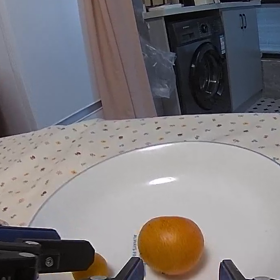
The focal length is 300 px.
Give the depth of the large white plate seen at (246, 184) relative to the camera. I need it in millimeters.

233 millimeters.

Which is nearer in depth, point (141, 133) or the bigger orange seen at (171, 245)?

The bigger orange seen at (171, 245).

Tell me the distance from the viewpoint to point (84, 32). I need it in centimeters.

117.0 centimeters.

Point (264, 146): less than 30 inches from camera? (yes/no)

Yes.

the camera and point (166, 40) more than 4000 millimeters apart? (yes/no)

No.

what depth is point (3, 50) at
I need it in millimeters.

999 millimeters.

